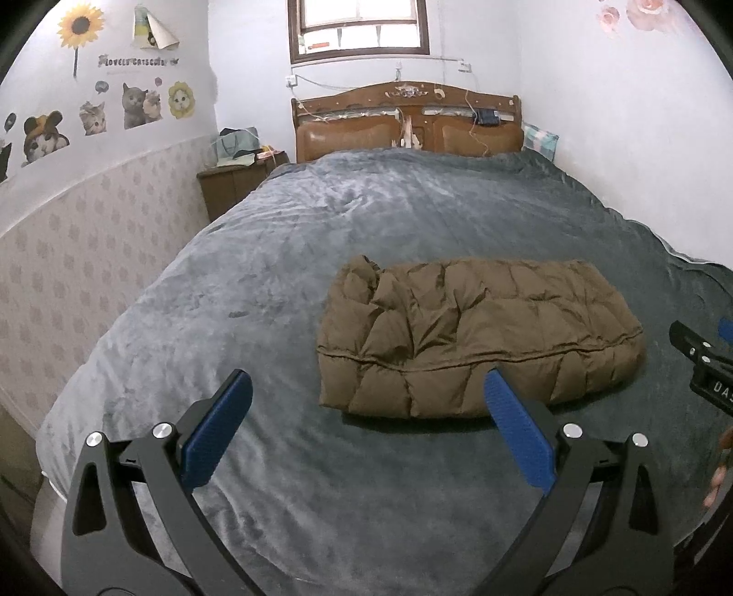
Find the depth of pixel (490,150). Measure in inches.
It's roughly 68.1 inches from the lens.
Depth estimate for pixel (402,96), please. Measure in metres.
That's 1.769 metres.
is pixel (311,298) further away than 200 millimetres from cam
Yes
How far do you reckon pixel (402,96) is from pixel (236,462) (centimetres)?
Roughly 234.5 centimetres in a straight line.
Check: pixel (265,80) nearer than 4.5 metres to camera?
Yes
